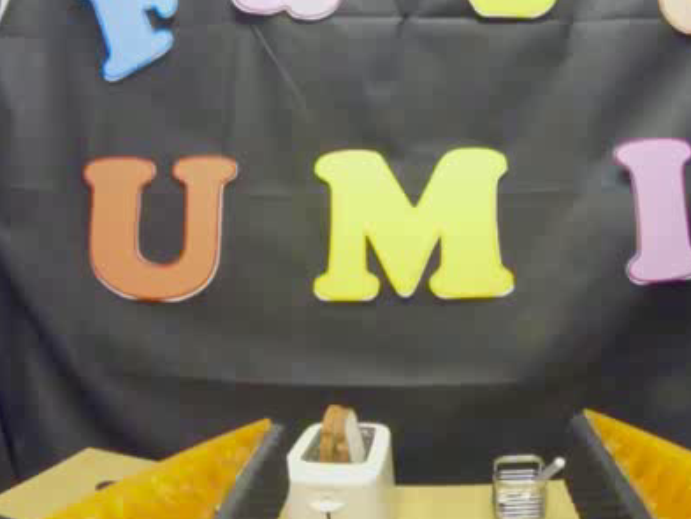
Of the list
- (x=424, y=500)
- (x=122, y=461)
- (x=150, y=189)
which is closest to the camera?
(x=424, y=500)

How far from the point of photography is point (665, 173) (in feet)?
3.06

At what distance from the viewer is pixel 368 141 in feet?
3.34

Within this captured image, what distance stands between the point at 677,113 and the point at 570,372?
59.9 cm

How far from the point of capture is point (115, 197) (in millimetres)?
1064

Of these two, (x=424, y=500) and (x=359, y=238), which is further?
(x=359, y=238)

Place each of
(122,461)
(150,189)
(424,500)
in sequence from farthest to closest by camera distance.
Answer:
(150,189) → (122,461) → (424,500)

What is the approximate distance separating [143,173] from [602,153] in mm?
867

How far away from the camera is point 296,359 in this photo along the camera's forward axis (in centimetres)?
99.4

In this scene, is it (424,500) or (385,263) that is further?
(385,263)

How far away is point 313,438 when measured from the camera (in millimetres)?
768

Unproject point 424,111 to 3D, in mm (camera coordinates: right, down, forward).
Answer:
(141, -308, 1011)

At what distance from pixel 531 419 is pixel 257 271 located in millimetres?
567

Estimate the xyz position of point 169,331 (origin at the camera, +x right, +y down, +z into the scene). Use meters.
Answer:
(-0.327, 0.157, 1.029)

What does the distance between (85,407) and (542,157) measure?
105.5 cm

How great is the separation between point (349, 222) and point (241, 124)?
0.981 feet

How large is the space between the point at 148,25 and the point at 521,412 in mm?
1148

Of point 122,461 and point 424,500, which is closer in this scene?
point 424,500

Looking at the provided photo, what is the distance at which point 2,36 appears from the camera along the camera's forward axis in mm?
1082

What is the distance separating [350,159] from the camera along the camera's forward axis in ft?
3.33

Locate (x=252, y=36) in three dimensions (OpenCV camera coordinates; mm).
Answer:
(-197, -501, 1057)

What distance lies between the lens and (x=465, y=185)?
0.99 metres

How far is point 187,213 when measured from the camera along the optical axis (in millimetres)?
1042
